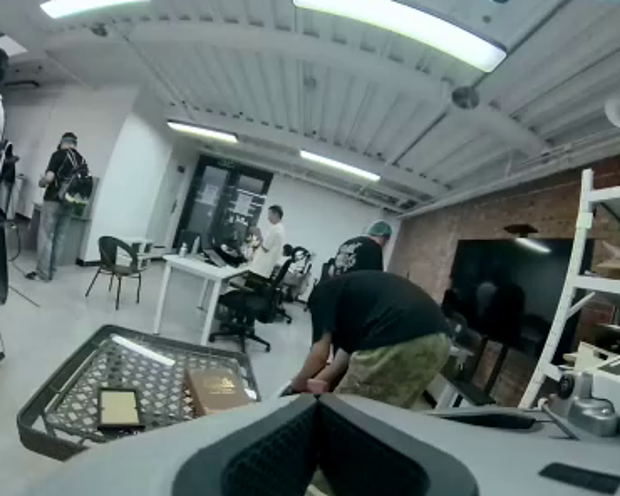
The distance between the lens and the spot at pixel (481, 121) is 186 cm.
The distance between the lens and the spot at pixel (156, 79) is 299 cm.
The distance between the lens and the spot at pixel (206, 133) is 360 cm.
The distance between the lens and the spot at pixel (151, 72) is 282 cm.
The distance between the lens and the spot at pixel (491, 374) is 143 cm.
